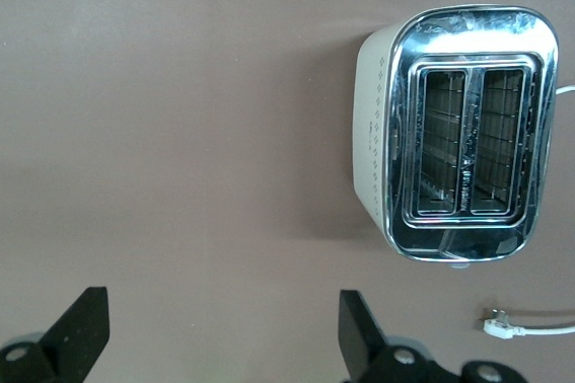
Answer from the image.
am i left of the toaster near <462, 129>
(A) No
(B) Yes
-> (B)
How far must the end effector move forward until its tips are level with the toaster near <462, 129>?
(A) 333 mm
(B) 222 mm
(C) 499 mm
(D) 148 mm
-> (B)
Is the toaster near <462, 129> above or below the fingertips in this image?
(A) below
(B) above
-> (B)
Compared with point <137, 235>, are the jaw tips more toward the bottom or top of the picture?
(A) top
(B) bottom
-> (B)
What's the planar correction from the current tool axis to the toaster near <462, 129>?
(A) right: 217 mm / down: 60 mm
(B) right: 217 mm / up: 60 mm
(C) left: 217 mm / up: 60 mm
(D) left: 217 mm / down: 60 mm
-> (B)
